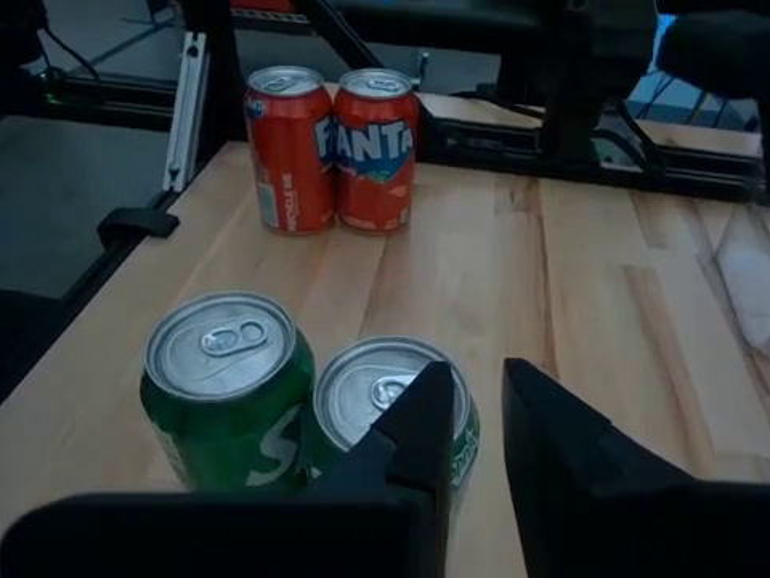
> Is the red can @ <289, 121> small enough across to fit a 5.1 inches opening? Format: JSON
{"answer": true}
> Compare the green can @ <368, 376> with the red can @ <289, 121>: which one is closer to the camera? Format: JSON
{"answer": "green can"}
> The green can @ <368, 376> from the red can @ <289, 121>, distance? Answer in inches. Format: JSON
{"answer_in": 10.1}
